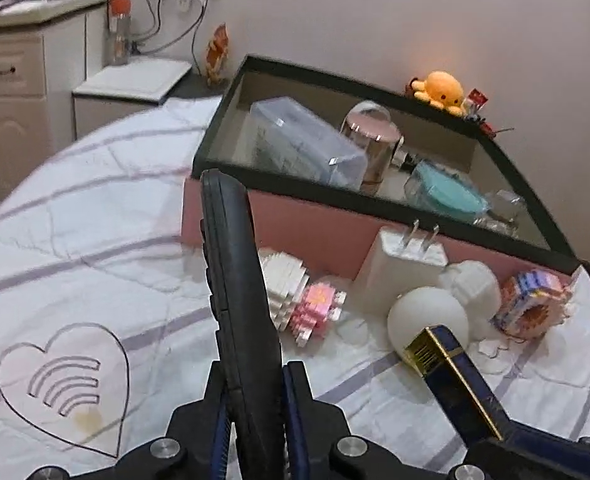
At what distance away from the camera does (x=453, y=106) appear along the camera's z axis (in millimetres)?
1192

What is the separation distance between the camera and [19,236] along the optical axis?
18.8 cm

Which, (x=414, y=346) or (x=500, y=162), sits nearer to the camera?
(x=414, y=346)

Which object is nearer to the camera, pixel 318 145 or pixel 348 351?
pixel 348 351

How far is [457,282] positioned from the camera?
19.9cm

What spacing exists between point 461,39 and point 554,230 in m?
1.290

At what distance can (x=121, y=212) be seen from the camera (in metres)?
0.226

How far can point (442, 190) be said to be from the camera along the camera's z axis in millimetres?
281

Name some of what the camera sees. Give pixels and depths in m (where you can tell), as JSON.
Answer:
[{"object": "clear plastic case", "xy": [300, 144]}, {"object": "black remote control", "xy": [243, 301], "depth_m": 0.105}]

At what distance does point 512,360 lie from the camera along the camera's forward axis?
0.221 meters

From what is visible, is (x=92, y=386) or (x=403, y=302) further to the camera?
(x=403, y=302)

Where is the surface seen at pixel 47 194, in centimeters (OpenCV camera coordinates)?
(-16.5, -3.4, 22.1)

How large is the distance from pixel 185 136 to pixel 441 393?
0.282 metres

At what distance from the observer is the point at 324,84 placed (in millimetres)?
383

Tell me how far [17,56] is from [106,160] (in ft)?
2.901

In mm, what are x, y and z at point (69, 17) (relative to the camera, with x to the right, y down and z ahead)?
(-619, -664, 837)

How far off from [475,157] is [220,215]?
1.260 ft

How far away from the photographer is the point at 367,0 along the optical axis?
1159mm
